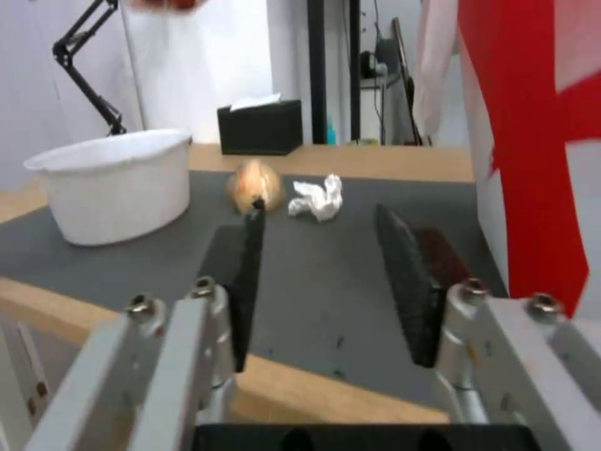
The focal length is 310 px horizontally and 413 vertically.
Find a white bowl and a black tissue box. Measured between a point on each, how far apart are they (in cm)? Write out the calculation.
White bowl: at (116, 188), depth ≈ 40.5 cm
Black tissue box: at (266, 129), depth ≈ 83.6 cm
Difference in the image plane ≈ 22.0 cm
Depth difference = 83.6 - 40.5 = 43.1 cm
Straight-line distance = √(difference in the image plane² + depth difference²) = √(22.0² + 43.1²) = 48.4 cm
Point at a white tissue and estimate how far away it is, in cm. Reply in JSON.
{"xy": [324, 204], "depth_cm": 42.7}
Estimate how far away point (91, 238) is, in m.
0.424
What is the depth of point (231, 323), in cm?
8.8
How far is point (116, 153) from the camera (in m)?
0.575
